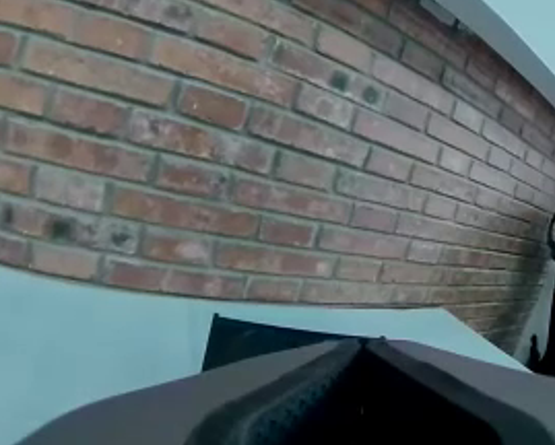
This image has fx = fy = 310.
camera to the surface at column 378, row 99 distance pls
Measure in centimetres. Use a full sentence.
The depth of the surface at column 378, row 99 is 53.9 centimetres.
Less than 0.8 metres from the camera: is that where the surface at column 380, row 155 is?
yep
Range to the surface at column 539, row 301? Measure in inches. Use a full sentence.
The estimated depth of the surface at column 539, row 301 from the camera is 38.3 inches.
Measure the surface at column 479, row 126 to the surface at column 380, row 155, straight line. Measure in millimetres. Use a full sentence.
Going straight from the surface at column 479, row 126 to the surface at column 380, row 155 covers 309 millimetres.
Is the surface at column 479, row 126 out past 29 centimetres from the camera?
yep
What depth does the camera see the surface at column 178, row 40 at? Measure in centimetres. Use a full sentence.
The surface at column 178, row 40 appears at a camera distance of 42.6 centimetres.
